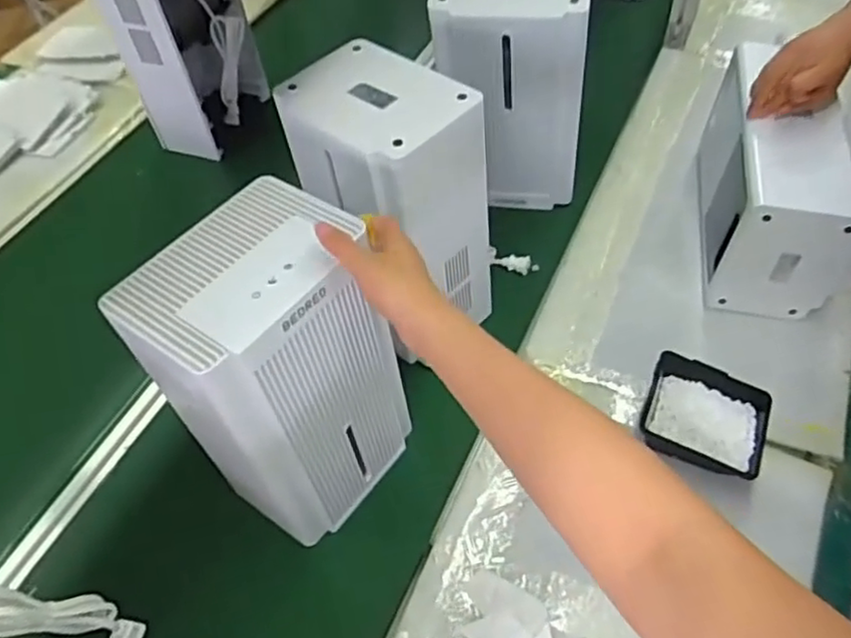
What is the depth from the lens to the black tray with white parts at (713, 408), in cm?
79.8
